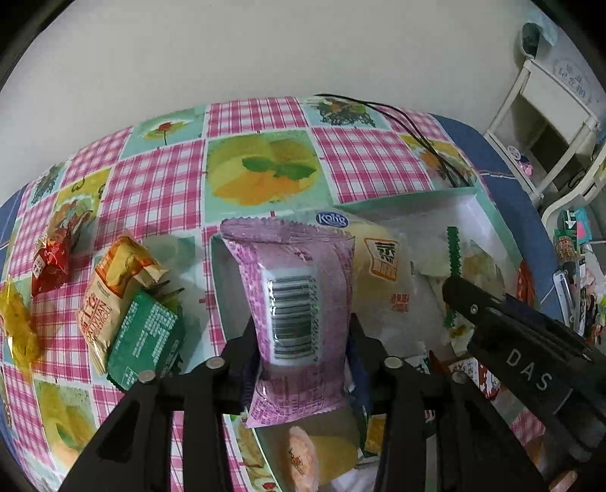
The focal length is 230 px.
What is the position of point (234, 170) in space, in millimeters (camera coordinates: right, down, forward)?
(-66, -88, 210)

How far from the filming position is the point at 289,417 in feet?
0.296

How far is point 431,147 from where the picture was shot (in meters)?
0.251

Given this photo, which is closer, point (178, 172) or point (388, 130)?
point (178, 172)

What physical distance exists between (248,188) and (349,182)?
97 millimetres

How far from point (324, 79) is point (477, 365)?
0.400m

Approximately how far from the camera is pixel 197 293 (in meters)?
0.163

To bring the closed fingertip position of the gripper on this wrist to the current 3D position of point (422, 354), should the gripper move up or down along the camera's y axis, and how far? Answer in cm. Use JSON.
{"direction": "down", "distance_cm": 2.9}

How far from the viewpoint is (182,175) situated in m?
0.203

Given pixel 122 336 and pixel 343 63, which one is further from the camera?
pixel 343 63

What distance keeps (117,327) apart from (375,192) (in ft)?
0.823

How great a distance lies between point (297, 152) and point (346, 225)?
0.136 meters

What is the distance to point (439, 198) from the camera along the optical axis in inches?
8.03

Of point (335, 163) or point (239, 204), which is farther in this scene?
point (335, 163)

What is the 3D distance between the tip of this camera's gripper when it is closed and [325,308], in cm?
4.9

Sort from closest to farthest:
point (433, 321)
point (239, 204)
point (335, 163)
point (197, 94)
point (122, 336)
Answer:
point (122, 336) < point (433, 321) < point (239, 204) < point (335, 163) < point (197, 94)

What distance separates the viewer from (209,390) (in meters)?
0.060

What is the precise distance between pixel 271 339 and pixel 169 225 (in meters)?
0.155

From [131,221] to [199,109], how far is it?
19.5 cm

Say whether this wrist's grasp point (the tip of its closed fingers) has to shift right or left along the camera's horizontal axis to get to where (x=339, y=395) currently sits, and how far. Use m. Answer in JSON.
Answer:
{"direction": "right", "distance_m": 0.018}

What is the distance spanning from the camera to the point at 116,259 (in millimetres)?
129

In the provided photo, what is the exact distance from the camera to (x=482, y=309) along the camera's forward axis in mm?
94

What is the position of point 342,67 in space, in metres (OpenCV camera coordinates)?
(0.062, -0.293, 0.261)

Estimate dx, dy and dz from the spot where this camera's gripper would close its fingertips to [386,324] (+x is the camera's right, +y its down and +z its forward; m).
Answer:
(0.055, 0.007, 0.008)

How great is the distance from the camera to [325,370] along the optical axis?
9.1cm

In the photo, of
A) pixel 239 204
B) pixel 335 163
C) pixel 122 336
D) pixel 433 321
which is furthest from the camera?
pixel 335 163

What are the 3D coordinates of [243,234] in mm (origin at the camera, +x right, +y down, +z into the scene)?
(-21, -9, 82)
